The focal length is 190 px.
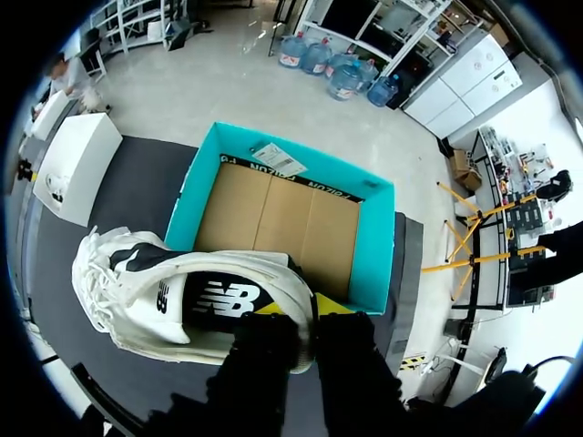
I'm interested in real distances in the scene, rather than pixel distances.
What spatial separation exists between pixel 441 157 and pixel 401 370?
274.1cm

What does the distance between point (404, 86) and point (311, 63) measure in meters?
1.167

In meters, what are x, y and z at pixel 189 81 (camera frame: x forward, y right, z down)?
(1.287, -1.201, -1.476)

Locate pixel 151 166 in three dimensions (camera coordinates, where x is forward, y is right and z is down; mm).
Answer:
(382, -420, -158)

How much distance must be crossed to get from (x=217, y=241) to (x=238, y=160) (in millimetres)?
199

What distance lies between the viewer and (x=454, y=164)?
2.094 m

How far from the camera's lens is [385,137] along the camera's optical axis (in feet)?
5.862

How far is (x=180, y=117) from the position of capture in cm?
118.5

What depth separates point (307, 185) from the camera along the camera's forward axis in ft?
1.601

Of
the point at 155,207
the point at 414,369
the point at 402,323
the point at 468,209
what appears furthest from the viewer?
the point at 468,209

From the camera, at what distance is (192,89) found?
1.276m

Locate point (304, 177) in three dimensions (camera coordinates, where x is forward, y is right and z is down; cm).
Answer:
(45.1, -0.1, -11.3)

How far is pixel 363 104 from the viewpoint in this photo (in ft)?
6.011

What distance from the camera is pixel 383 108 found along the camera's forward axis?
1.933 m

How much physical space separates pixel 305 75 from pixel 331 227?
207.7 cm

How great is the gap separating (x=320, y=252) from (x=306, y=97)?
1731mm

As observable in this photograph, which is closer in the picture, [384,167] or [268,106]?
[268,106]

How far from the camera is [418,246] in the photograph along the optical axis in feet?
1.927

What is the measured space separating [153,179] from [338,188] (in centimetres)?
49.2

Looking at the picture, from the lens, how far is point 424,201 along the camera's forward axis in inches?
68.82

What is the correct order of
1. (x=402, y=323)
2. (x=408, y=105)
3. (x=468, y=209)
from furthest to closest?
(x=408, y=105), (x=468, y=209), (x=402, y=323)

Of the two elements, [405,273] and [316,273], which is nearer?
[316,273]

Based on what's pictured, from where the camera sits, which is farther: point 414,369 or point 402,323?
point 414,369
